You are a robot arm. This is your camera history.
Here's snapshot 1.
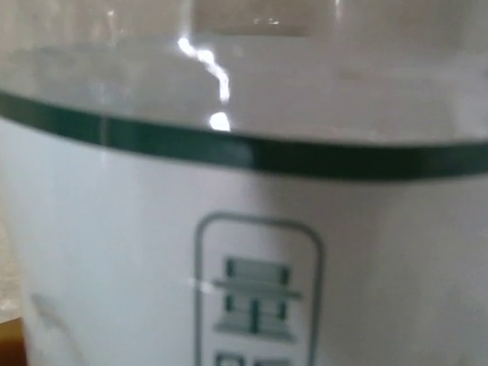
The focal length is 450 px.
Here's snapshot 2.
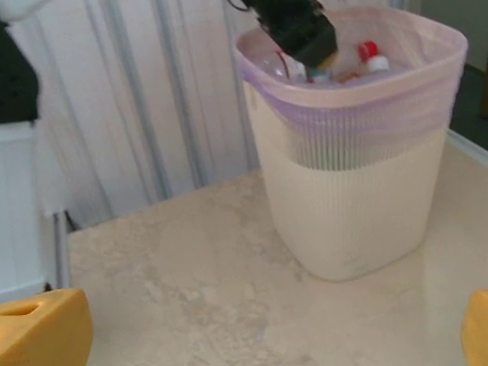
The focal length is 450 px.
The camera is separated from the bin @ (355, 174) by 49.1 cm.
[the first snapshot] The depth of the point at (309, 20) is 8.1 cm.
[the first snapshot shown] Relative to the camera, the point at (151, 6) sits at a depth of 7.8 cm.
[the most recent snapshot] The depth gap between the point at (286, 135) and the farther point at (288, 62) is 11.1 cm.
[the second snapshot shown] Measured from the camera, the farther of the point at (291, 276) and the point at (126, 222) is the point at (126, 222).
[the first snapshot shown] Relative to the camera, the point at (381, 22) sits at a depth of 8.2 cm.
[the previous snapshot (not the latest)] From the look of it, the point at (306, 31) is 8.2 cm from the camera.
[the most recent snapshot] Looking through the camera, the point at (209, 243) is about 71.5 cm away.
